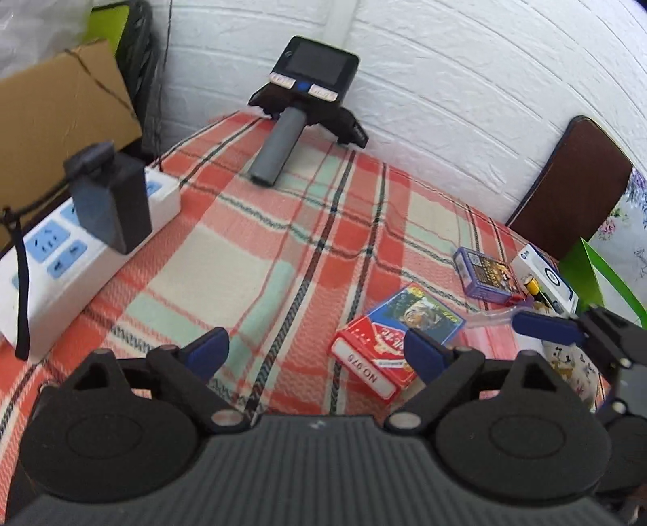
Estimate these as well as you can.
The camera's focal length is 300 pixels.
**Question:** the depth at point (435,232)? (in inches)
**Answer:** 13.1

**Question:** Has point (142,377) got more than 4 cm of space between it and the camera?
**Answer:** Yes

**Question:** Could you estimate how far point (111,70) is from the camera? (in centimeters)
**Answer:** 25.9

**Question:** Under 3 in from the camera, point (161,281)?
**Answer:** No

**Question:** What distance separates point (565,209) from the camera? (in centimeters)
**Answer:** 37.3

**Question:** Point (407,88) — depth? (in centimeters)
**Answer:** 36.1

